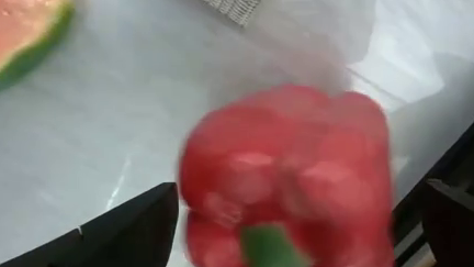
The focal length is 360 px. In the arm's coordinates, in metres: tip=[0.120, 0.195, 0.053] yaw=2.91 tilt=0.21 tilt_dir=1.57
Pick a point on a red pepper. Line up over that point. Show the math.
Red pepper: pixel (286, 203)
Spot straight below the gripper: (307, 202)
Error right in the picture ≈ -0.007 m
Error up in the picture ≈ 0.008 m
Picture right, in the arm's axes = (cos(yaw), sin(yaw)) = (cos(2.91), sin(2.91)) = (-0.973, 0.230)
Picture up, in the arm's axes = (-sin(yaw), cos(yaw)) = (-0.230, -0.973)
Move = error right × picture right + error up × picture up = -0.007 × (-0.973, 0.230) + 0.008 × (-0.230, -0.973) = (0.005, -0.009) m
New position = tip + move = (0.120, 0.195) + (0.005, -0.009) = (0.125, 0.186) m
Distance to move = √(0.005² + (-0.009)²) = 0.010 m
Already lined up (within 0.02 m)? 0.010 < 0.02, so yes
